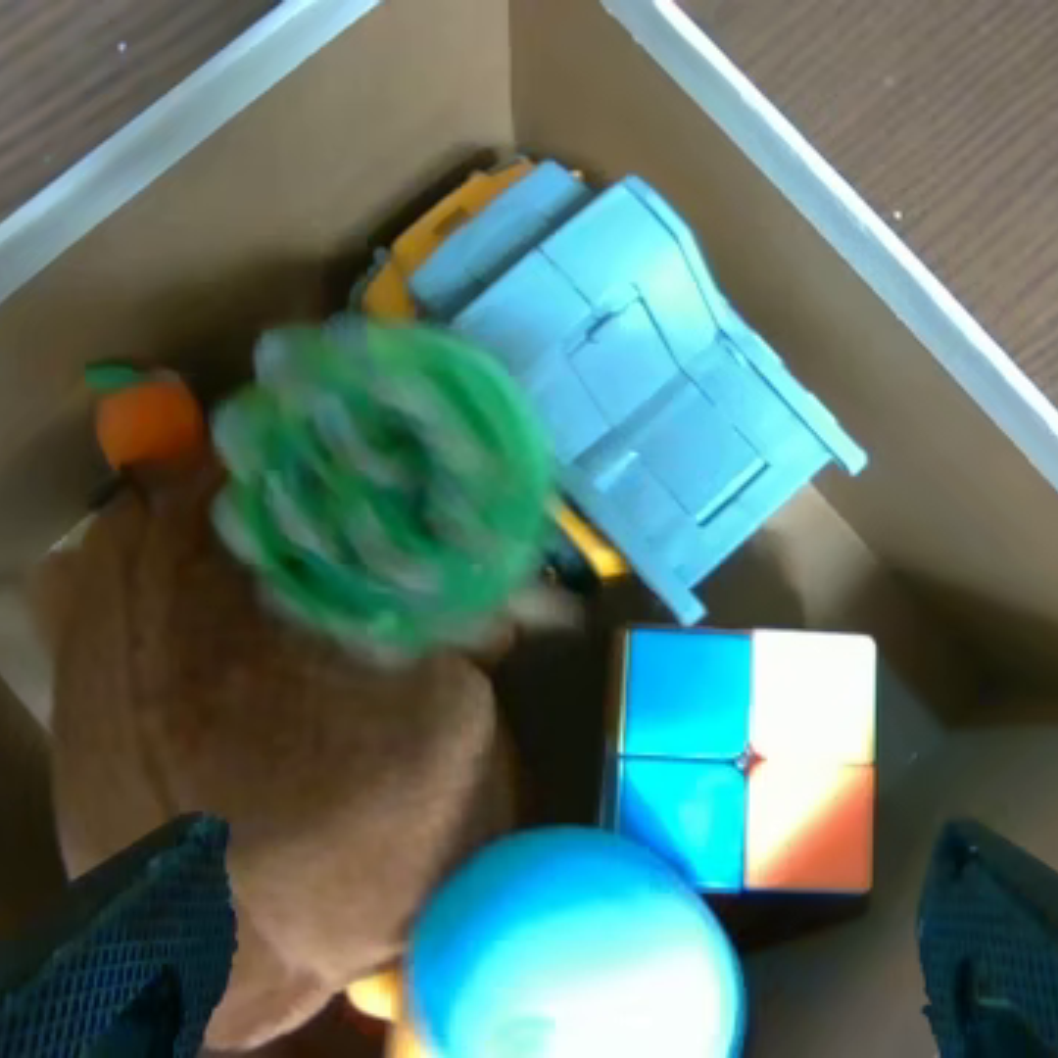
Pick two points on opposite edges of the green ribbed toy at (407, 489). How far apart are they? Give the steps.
Actual size ~ 5.2 cm
Opposite edges: (224, 489), (553, 489)
Apparent size = 553 - 224 = 329 px
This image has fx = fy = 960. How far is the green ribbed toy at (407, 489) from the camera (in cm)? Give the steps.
Depth = focal length * actual size / apparent size = 960 * 5.2 / 329 = 15.2 cm
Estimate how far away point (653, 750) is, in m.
0.18
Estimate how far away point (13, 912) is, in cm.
16.5
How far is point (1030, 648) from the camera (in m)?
0.20
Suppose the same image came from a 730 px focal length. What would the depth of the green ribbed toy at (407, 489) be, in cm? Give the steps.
Depth = focal length * actual size / apparent size = 730 * 5.2 / 329 = 11.5 cm
